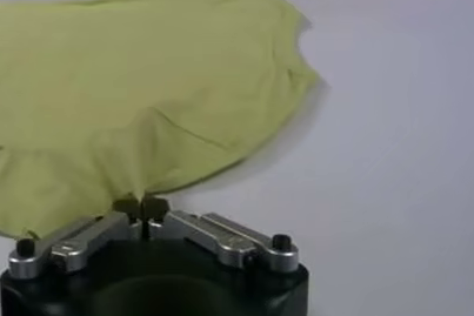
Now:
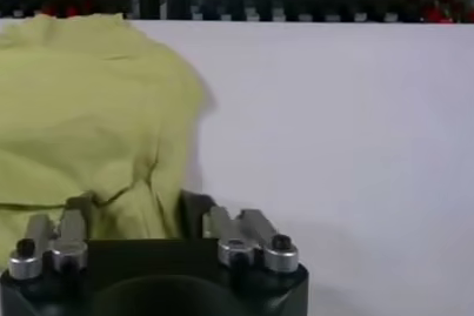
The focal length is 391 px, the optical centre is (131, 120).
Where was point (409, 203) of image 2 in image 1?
[466, 73]
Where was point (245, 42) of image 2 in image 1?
out of view
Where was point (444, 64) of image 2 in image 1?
out of view
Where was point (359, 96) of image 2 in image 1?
[427, 17]
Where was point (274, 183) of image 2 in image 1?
[360, 67]
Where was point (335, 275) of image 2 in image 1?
[408, 107]
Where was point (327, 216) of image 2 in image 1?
[401, 81]
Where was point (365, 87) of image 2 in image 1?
[432, 11]
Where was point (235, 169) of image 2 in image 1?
[329, 61]
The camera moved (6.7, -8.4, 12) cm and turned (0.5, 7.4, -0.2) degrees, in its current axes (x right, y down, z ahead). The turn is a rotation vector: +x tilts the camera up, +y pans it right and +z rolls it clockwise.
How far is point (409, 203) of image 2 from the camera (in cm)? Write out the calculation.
Match in image 1: (466, 73)
Lens distortion: small
With the camera's turn undone = (466, 73) rotated by (-0.5, -7.4, 0.2) degrees = (387, 82)
Shift in y = 82 - 203 = -121 px
Pixels from centre = 82 - 120 = -38 px
Depth = (focal length * move down - pixels from centre * move ahead) / shift = (391 * (-8.4) - (-38) * 12) / (-121) = (-3284.4 - (-456)) / (-121) = -2828.4 / (-121) = 23.4 cm
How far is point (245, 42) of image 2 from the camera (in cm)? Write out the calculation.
Match in image 1: out of view, so can't triangulate
Depth by eye ~ 42.0 cm
